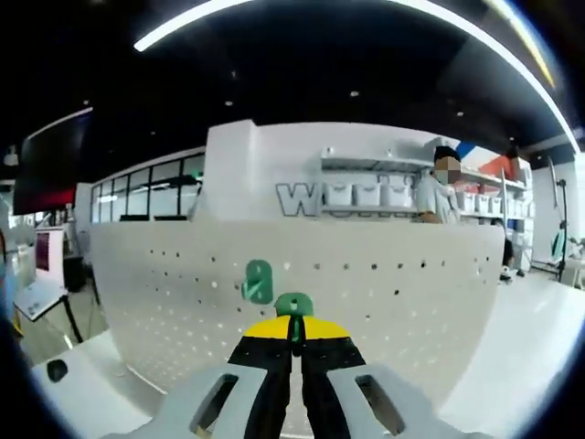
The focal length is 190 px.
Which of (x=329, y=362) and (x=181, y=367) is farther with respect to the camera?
(x=181, y=367)

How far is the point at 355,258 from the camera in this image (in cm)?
16.1

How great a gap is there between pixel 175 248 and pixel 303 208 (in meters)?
2.479

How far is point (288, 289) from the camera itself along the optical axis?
0.170 m

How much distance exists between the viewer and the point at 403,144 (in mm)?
2394

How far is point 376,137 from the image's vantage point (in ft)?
8.057

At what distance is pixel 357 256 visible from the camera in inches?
6.34

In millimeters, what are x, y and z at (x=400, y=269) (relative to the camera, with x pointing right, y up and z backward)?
(96, -39, -156)

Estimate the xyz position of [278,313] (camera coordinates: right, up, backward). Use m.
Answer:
(-0.012, -0.057, -0.119)

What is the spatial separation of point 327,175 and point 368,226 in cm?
247.6

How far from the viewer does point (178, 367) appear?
203mm

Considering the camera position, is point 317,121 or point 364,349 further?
point 317,121

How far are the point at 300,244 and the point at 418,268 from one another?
0.114m

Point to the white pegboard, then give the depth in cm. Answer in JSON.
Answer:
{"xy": [383, 303], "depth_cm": 15.9}

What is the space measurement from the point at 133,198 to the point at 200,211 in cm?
309.9

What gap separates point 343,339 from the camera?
76 millimetres

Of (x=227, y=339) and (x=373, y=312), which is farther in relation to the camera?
(x=227, y=339)

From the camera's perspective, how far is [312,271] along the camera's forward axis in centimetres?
16.7

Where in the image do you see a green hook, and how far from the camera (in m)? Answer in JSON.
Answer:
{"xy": [293, 306], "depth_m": 0.120}
